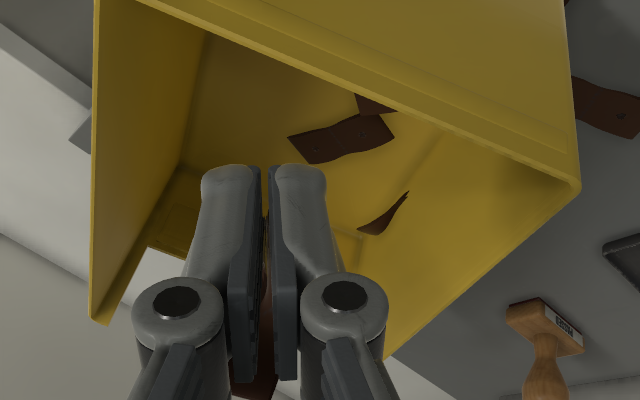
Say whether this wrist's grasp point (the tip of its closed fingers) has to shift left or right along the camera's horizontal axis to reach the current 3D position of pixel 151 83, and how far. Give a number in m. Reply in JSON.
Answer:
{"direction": "left", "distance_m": 0.058}

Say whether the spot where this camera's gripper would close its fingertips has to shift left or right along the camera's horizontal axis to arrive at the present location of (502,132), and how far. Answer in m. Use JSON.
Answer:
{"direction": "right", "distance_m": 0.066}

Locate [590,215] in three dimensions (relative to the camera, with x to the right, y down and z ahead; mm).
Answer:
(163, 9, 364)

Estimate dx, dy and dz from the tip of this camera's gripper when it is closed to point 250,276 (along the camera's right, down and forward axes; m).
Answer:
(0.000, 0.005, -0.026)

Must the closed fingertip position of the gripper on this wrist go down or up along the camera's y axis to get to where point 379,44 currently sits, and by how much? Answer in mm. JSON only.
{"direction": "up", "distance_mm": 56}

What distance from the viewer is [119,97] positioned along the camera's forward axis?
8.54 inches

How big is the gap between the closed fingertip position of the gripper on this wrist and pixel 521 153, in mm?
83

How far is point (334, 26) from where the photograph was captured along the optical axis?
18.0 cm

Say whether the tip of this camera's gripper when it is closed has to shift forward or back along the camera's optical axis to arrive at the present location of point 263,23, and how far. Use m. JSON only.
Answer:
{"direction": "forward", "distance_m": 0.035}

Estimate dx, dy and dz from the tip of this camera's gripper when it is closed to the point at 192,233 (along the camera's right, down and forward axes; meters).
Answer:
(-0.069, 0.012, 0.252)

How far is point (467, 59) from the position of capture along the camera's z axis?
0.631 feet

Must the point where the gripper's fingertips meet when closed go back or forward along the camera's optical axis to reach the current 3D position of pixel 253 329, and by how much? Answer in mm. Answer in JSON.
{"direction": "back", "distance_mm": 26}

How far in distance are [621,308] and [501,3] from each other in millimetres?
296

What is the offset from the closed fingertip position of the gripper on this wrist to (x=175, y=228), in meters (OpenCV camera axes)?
(-0.080, 0.009, 0.250)

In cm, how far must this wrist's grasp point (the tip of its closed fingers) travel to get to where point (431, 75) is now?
7.9

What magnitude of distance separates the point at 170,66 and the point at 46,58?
211mm

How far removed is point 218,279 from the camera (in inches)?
4.30

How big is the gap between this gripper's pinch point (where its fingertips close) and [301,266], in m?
0.026

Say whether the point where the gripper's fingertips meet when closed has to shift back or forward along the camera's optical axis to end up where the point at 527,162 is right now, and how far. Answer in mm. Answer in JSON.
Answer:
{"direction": "forward", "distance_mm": 39}
